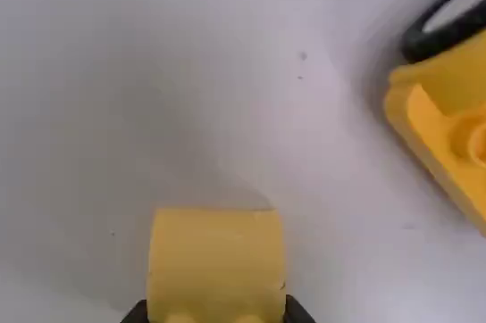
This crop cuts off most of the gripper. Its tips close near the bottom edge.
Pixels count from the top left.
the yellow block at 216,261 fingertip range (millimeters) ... 28
